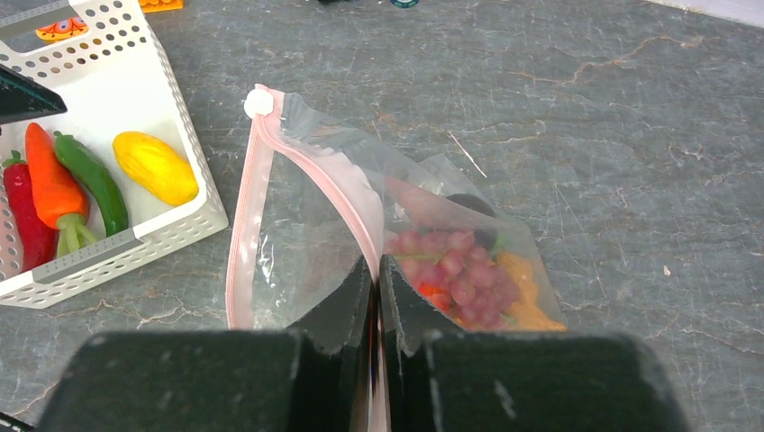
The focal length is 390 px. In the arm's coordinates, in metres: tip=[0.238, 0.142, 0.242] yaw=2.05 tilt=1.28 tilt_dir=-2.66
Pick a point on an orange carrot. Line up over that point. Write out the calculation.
Orange carrot: pixel (62, 204)
Spot straight below the gripper: (380, 331)
Error right in the picture ≈ -0.307 m
Error up in the picture ≈ 0.111 m
Picture right, in the arm's axes = (cos(yaw), sin(yaw)) = (cos(2.05), sin(2.05)) = (-0.461, 0.887)
Picture up, in the arm's axes = (-sin(yaw), cos(yaw)) = (-0.887, -0.461)
Move = error right × picture right + error up × picture up = -0.307 × (-0.461, 0.887) + 0.111 × (-0.887, -0.461) = (0.043, -0.323) m
Target = tip + move = (0.238, 0.142) + (0.043, -0.323) = (0.281, -0.181) m
Length of the move = √(0.043² + (-0.323)²) = 0.326 m
Lined up to begin with (within 0.02 m)? 0.326 ≥ 0.02, so no
